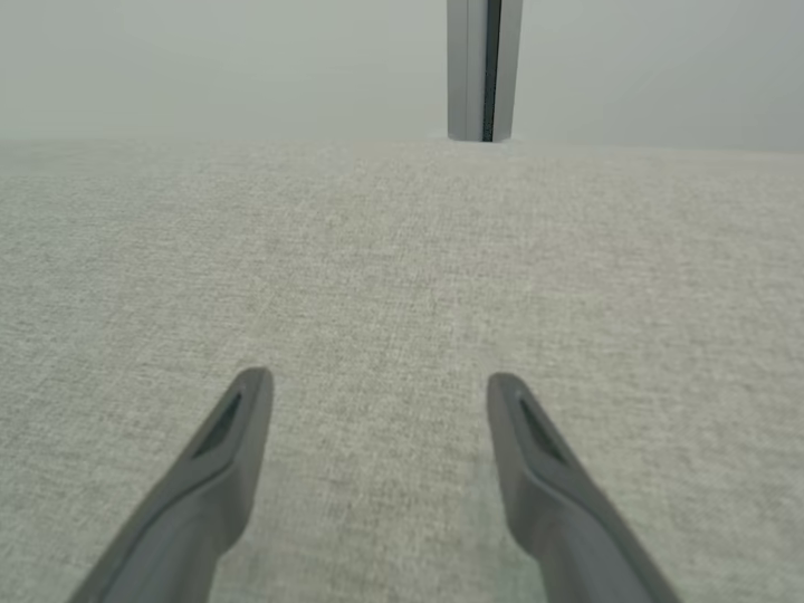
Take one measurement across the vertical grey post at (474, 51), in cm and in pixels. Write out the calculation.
Actual span ~ 6.3 cm
Endpoints: (448, 51), (517, 51)
Span in the image = 517 - 448 = 69 px
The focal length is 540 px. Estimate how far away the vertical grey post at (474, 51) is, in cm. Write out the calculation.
Distance from the camera = focal length * actual span / span in the image = 540 * 6.3 / 69 = 49.3 cm
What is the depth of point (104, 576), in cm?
6.5
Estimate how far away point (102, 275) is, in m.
0.185
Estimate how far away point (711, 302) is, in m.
0.152
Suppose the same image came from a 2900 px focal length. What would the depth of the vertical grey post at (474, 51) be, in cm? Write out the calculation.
Distance from the camera = focal length * actual span / span in the image = 2900 * 6.3 / 69 = 264.8 cm
